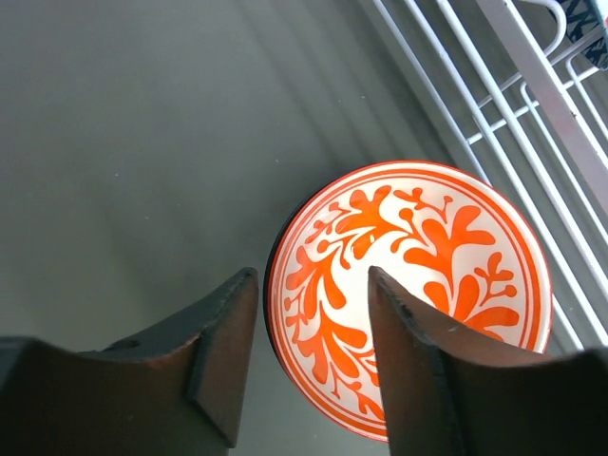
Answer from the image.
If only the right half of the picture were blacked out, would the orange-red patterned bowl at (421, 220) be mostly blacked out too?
Yes

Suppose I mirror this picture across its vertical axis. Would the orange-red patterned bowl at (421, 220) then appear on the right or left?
Left

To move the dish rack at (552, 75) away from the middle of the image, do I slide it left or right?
Right

